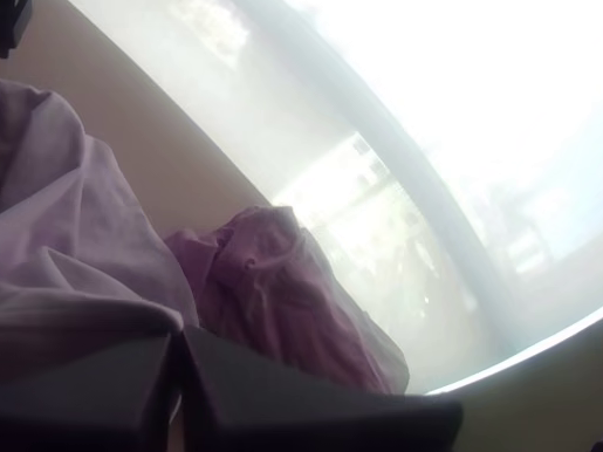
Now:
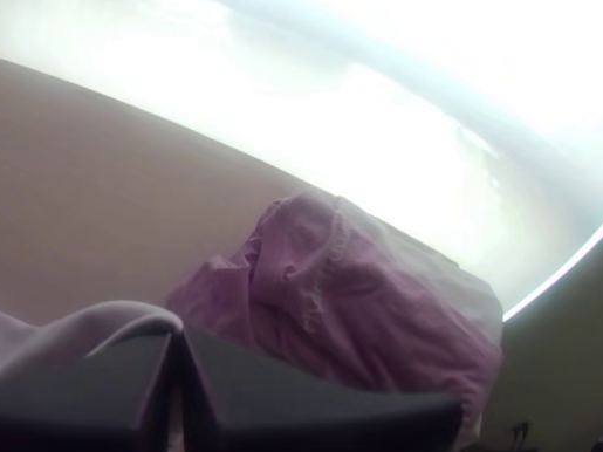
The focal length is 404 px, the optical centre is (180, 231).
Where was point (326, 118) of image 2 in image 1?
[310, 167]
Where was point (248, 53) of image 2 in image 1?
[269, 83]
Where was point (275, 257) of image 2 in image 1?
[242, 248]
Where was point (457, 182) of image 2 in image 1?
[401, 267]
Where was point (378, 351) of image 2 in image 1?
[300, 361]
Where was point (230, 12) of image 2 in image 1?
[270, 42]
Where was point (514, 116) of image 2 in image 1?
[474, 230]
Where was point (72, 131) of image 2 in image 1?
[96, 79]
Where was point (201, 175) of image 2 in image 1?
[192, 164]
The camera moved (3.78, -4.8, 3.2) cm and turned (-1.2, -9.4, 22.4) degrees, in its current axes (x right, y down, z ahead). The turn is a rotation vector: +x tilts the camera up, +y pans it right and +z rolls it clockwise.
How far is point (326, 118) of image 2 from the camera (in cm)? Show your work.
Match in image 1: (310, 167)
Lens distortion: too large to triangulate
Estimated depth ≈ 64.5 cm
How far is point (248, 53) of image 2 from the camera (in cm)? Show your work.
Match in image 1: (269, 83)
Lens distortion: too large to triangulate
Estimated depth ≈ 62.2 cm
